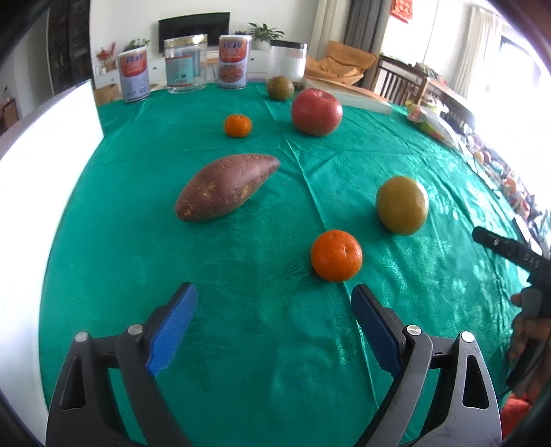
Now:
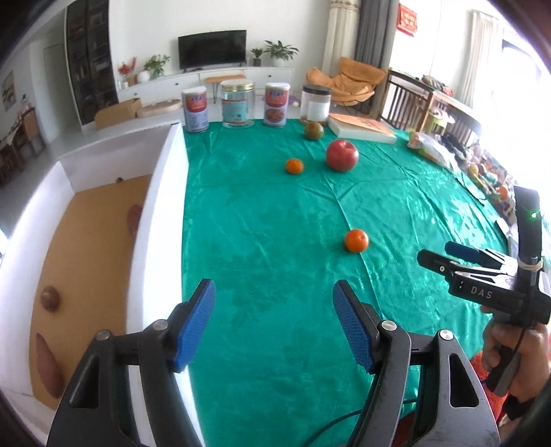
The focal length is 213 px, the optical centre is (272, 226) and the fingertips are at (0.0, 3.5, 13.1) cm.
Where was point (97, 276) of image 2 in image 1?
out of view
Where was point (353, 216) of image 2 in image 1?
[333, 203]
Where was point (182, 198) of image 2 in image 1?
[73, 179]
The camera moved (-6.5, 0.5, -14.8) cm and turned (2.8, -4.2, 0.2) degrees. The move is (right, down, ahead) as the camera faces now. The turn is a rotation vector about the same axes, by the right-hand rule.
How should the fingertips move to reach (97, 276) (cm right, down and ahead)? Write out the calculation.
Match in image 1: out of view, so can't triangulate
Depth ~ 21.3 cm
Right of the camera ~ -24.0 cm
Down from the camera ~ 6.8 cm
Offset = (right, down, depth) - fingertips = (-24.0, 6.8, 21.3) - (0.0, 3.5, 13.1) = (-24.0, 3.3, 8.2) cm
If I closed now, would that point be between the fingertips? no
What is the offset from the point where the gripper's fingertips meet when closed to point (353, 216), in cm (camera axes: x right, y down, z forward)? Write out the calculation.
Match in image 1: (333, 203)
Lens distortion: small
Corrected for the turn = (333, 203) rotated by (-2.8, 4.2, -0.2) degrees = (350, 213)
Shift in x = 350 - 353 = -3 px, too small to triangulate
Depth ~ 32.3 cm
Right of the camera ~ 13.0 cm
Down from the camera ~ -1.7 cm
Offset = (right, down, depth) - fingertips = (13.0, -1.7, 32.3) - (0.0, 3.5, 13.1) = (13.0, -5.2, 19.2) cm
If I closed now, would that point be between the fingertips? no
